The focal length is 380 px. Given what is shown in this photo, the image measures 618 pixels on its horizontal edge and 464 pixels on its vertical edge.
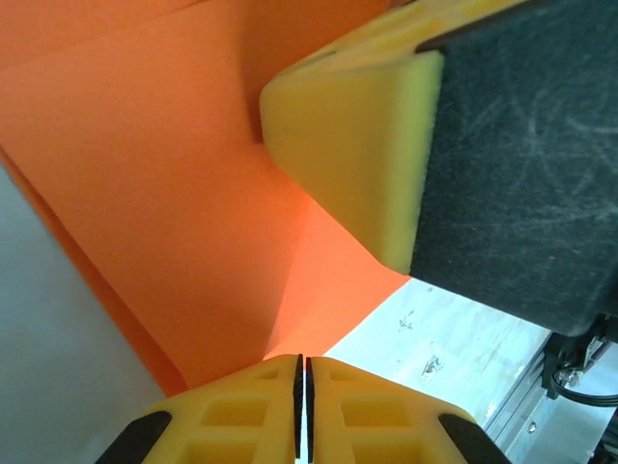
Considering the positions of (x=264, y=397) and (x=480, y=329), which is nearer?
(x=264, y=397)

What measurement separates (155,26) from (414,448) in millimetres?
80

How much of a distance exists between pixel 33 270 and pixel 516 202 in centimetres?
7.5

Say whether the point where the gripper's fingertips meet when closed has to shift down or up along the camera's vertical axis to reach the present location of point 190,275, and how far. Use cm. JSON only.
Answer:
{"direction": "up", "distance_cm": 2.6}

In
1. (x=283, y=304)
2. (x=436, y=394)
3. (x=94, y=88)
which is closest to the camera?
(x=94, y=88)

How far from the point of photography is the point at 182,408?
0.065 m

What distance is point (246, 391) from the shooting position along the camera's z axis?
0.071m

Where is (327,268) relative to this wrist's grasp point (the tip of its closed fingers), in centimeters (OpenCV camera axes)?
(0.6, -2.5, 1.2)

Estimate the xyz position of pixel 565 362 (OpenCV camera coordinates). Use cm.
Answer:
(20.7, 10.0, 29.6)

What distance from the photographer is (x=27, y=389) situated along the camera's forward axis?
0.218ft

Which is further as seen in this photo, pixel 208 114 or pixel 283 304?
pixel 283 304

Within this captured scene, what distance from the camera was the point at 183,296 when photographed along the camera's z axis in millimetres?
80

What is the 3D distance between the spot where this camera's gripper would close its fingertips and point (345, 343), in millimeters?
31

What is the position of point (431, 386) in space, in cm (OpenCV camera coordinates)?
(5.8, 6.8, 17.2)

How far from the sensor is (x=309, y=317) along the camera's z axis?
107 mm

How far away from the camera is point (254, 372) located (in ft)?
0.262

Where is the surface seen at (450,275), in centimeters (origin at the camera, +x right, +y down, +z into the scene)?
(2.4, 0.6, 6.1)

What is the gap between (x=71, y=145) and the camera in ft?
0.198

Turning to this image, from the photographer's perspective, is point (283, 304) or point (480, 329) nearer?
point (283, 304)

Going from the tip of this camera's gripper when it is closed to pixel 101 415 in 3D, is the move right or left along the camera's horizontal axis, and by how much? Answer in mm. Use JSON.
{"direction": "left", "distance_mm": 42}

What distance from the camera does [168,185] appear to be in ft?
0.236

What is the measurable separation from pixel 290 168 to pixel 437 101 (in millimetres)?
35

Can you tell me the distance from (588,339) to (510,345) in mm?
127

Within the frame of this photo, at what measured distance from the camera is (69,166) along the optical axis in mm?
61

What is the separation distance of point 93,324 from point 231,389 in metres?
0.029

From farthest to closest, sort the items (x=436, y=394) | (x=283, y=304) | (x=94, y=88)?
1. (x=436, y=394)
2. (x=283, y=304)
3. (x=94, y=88)
